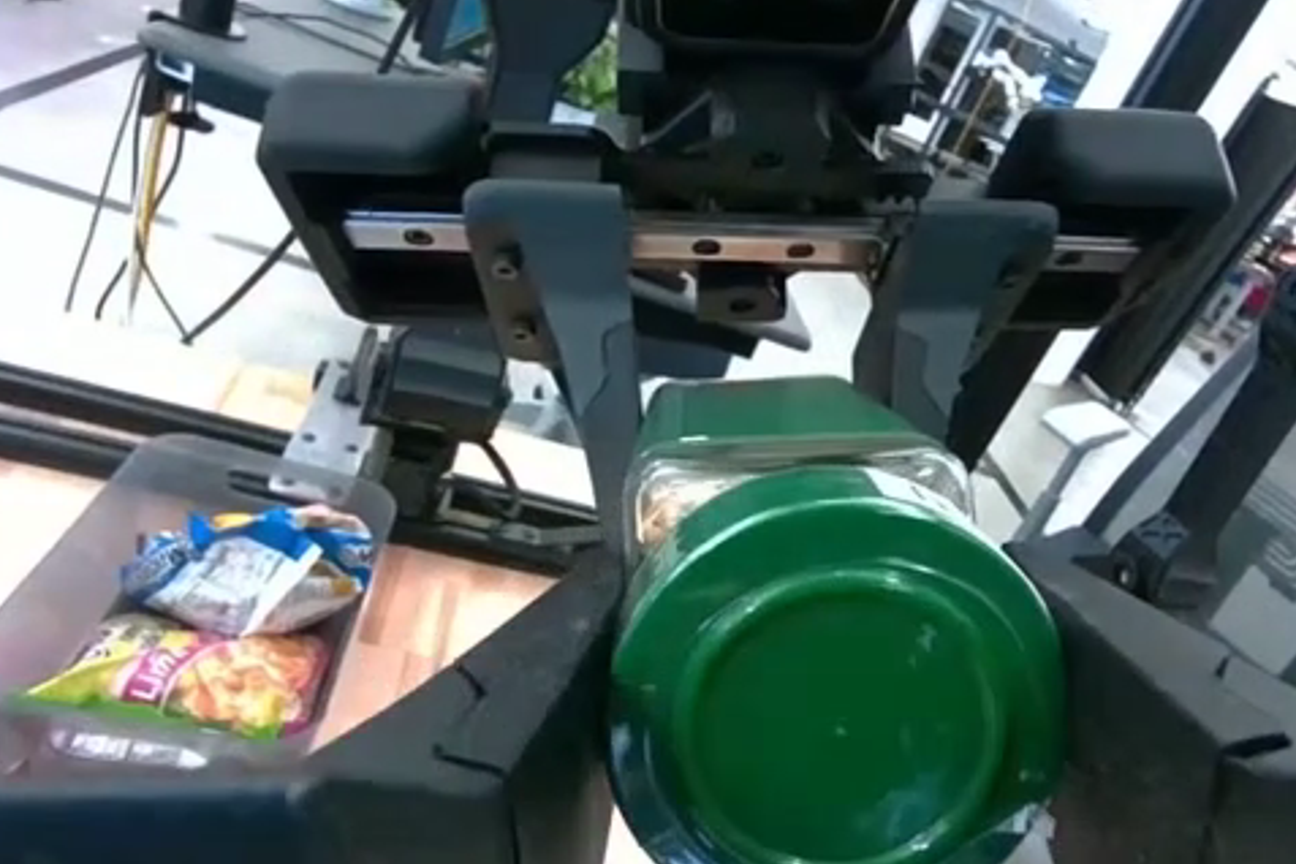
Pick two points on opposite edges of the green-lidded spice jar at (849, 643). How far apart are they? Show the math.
Actual size ≈ 4.2 cm
Endpoints: (618, 643), (1055, 643)
Size in pixels = 1055 - 618 = 437 px
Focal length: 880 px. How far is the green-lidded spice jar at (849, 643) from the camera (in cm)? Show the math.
Distance from the camera = focal length * actual size / size in pixels = 880 * 4.2 / 437 = 8.5 cm
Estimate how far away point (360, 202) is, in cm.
17.6
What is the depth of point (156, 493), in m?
0.477
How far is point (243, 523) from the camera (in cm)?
43.3
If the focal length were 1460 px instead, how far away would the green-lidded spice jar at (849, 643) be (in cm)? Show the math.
Distance from the camera = focal length * actual size / size in pixels = 1460 * 4.2 / 437 = 14.0 cm
